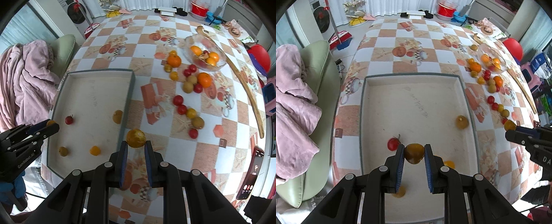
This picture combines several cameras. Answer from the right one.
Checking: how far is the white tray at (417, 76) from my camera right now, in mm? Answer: 234
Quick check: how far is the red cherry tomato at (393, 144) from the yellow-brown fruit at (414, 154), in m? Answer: 0.084
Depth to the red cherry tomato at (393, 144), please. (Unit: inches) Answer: 7.2
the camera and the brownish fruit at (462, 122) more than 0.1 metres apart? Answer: Yes.
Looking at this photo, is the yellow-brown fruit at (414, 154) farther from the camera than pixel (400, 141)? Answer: No.
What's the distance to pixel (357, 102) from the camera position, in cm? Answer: 22.2
